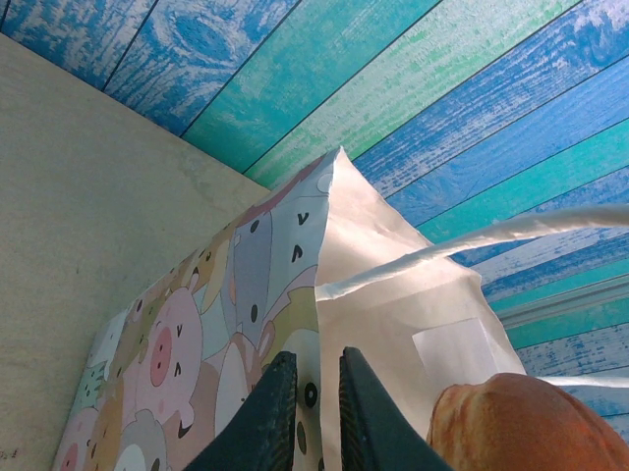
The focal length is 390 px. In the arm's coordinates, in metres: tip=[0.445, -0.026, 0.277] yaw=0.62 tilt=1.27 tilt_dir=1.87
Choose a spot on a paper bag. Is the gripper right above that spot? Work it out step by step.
Paper bag: pixel (175, 363)
Spot straight below the gripper: (318, 368)
Error right in the image: about 0.006 m (measured parallel to the ground, though from here the point appears left of the landing spot)
Error up in the image: about 0.027 m
Image right, in the arm's axes = (cos(yaw), sin(yaw)) = (cos(0.62), sin(0.62)) = (0.814, 0.581)
Image up, in the arm's axes = (-sin(yaw), cos(yaw)) = (-0.581, 0.814)
Move = error right * image right + error up * image up = 0.006 * (0.814, 0.581) + 0.027 * (-0.581, 0.814) = (-0.011, 0.025) m
Target = tip + move = (0.445, -0.026) + (-0.011, 0.025) = (0.434, -0.001) m
Length of the move = sqrt((-0.011)^2 + 0.025^2) = 0.027 m
Lined up (within 0.02 m)? 0.027 >= 0.02, so no
